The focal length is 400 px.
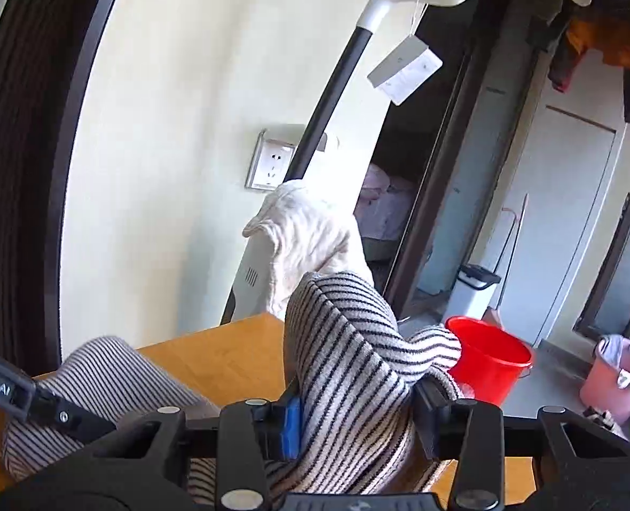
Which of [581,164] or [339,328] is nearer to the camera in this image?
[339,328]

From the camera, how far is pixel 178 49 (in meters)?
0.52

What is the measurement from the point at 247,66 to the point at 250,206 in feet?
0.90

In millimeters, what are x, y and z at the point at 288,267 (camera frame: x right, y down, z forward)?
(-36, 16, 533)

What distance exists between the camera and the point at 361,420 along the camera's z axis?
11.0 cm

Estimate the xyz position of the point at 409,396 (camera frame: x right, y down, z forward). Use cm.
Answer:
(2.8, 4.2, 11.0)

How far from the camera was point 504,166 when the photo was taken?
2.33m

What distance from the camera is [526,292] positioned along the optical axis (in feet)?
7.40

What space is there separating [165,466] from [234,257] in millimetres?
742

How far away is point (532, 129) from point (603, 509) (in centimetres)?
267.9

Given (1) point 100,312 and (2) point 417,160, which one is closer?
(1) point 100,312

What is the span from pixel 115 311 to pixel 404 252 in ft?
4.68

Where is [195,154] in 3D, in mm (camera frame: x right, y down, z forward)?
(-200, -169, 629)

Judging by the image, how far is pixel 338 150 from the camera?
900 mm

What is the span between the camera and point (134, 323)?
65.4 cm

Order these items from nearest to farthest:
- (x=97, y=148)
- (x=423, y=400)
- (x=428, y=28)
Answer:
(x=423, y=400) → (x=97, y=148) → (x=428, y=28)

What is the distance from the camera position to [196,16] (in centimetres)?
51.0

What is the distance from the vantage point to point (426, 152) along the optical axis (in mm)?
1833

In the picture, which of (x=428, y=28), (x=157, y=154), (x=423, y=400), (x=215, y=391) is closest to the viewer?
(x=423, y=400)

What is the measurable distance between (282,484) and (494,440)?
6.9cm

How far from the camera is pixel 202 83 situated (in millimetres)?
580

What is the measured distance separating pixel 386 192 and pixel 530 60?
135.9cm

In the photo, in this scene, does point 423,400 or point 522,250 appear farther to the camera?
point 522,250
